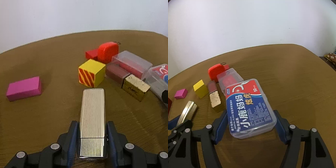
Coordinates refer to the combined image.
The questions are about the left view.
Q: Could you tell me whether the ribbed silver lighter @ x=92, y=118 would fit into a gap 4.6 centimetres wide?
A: Yes.
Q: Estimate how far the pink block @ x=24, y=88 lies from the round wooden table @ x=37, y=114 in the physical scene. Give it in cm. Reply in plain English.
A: The distance is about 4.5 centimetres.
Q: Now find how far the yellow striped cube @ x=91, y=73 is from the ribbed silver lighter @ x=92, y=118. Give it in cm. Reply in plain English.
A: Estimated: 6.7 centimetres.
